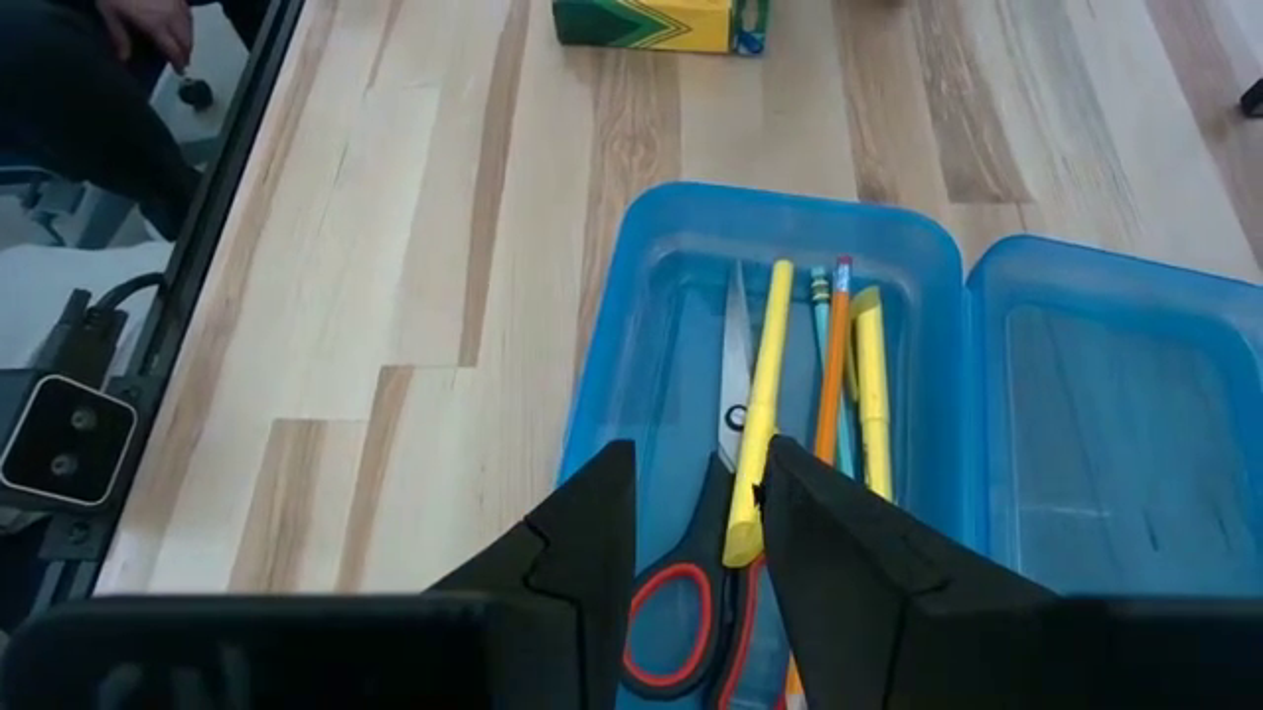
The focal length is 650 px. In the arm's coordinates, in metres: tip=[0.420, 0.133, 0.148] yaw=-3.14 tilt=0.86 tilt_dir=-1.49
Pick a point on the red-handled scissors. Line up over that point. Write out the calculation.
Red-handled scissors: pixel (691, 565)
Spot straight below the gripper: (699, 590)
Offset right in the picture ≈ -0.002 m
Offset up in the picture ≈ 0.009 m
Picture right, in the arm's axes = (cos(yaw), sin(yaw)) = (cos(-3.14), sin(-3.14)) = (-1.000, -0.002)
Picture up, in the arm's axes = (-sin(yaw), cos(yaw)) = (0.002, -1.000)
Move = offset right · picture right + offset up · picture up = -0.002 · (-1.000, -0.002) + 0.009 · (0.002, -1.000) = (0.002, -0.009) m
New position = tip + move = (0.420, 0.133) + (0.002, -0.009) = (0.422, 0.124) m
Distance to move = √(0.002² + (-0.009)²) = 0.009 m
Already lined up (within 0.02 m)? 0.009 < 0.02, so yes
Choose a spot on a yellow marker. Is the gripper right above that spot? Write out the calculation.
Yellow marker: pixel (742, 543)
Spot straight below the gripper: (699, 590)
Offset right in the picture ≈ 0.016 m
Offset up in the picture ≈ 0.015 m
Picture right, in the arm's axes = (cos(yaw), sin(yaw)) = (cos(-3.14), sin(-3.14)) = (-1.000, -0.002)
Picture up, in the arm's axes = (-sin(yaw), cos(yaw)) = (0.002, -1.000)
Move = offset right · picture right + offset up · picture up = 0.016 · (-1.000, -0.002) + 0.015 · (0.002, -1.000) = (-0.016, -0.015) m
New position = tip + move = (0.420, 0.133) + (-0.016, -0.015) = (0.404, 0.118) m
Distance to move = √((-0.016)² + (-0.015)²) = 0.022 m
Lined up (within 0.02 m)? 0.022 ≥ 0.02, so no
